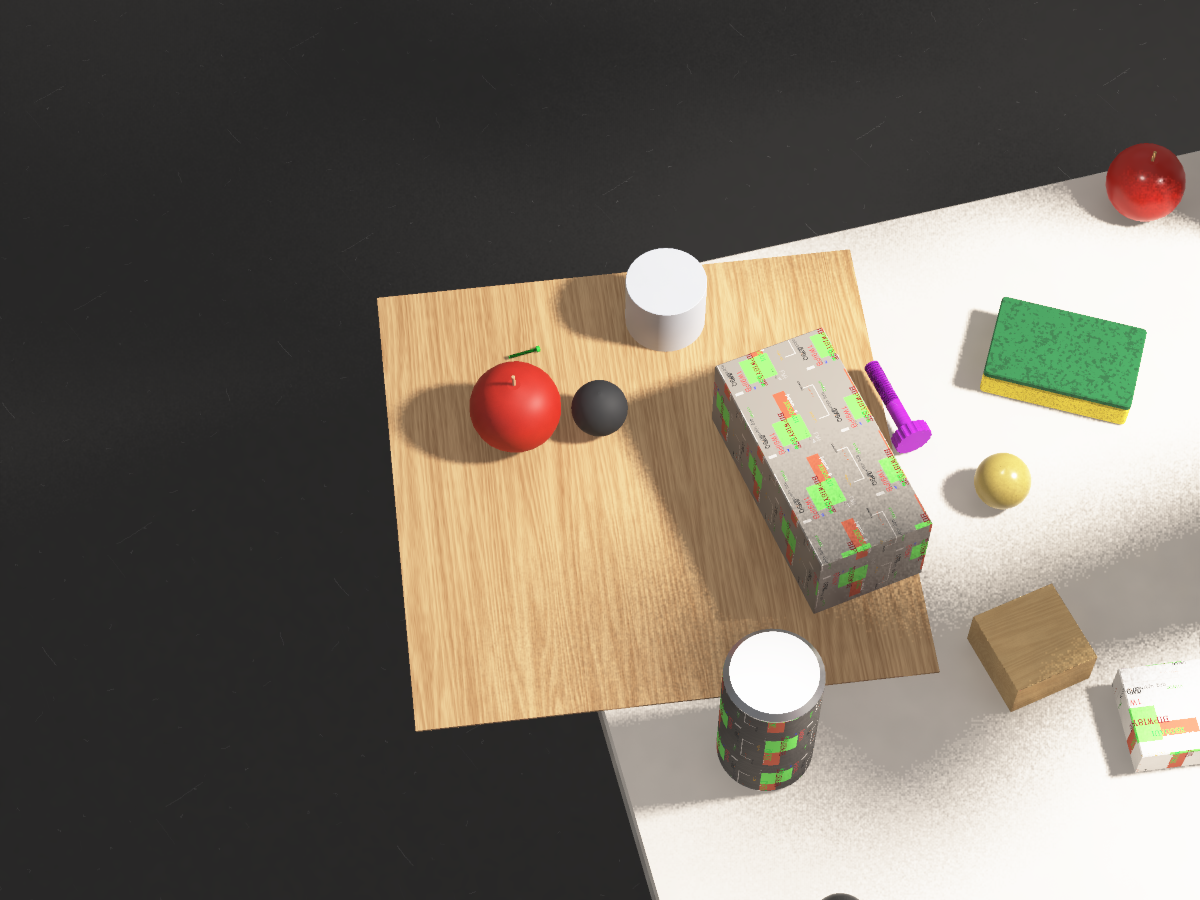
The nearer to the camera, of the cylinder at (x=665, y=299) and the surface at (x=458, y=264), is the cylinder at (x=665, y=299).
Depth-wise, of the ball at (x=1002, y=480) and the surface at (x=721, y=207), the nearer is the ball at (x=1002, y=480).
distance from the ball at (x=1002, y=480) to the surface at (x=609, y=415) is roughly 0.3 m
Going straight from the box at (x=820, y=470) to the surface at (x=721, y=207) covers 1.4 m.
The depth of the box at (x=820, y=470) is 1.7 m.
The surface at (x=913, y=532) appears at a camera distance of 1.6 m.
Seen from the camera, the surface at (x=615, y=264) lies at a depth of 3.0 m.
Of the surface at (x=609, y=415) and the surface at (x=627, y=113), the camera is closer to the surface at (x=609, y=415).
